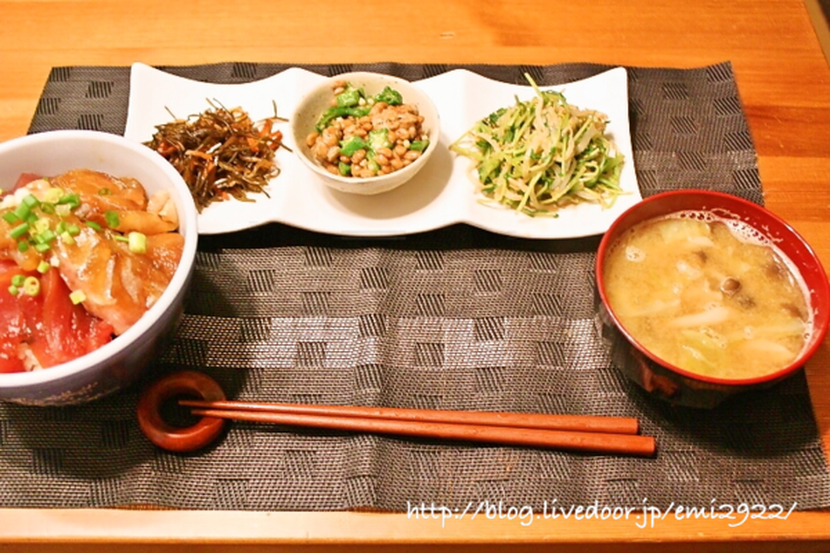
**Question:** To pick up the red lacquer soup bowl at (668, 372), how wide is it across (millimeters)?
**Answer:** approx. 104 mm

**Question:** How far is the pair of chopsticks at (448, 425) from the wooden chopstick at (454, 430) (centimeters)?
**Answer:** approx. 0.5 cm

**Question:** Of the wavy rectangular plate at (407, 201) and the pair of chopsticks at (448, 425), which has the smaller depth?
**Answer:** the pair of chopsticks

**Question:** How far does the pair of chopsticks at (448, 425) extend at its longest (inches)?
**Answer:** approx. 8.8 in

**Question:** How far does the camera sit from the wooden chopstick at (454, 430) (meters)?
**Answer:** approx. 0.411 m

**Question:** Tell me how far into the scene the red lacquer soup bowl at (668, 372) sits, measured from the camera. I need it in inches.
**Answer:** approx. 15.0 in

